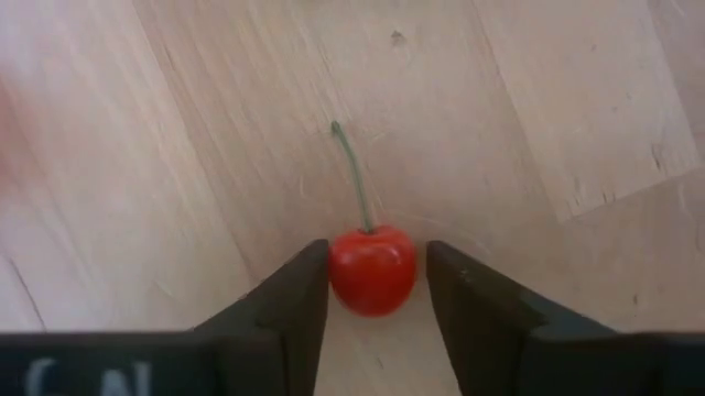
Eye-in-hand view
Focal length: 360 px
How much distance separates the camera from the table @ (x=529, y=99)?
About 0.108 meters
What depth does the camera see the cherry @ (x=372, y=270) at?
About 0.093 meters
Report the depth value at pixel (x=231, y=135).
About 0.112 meters
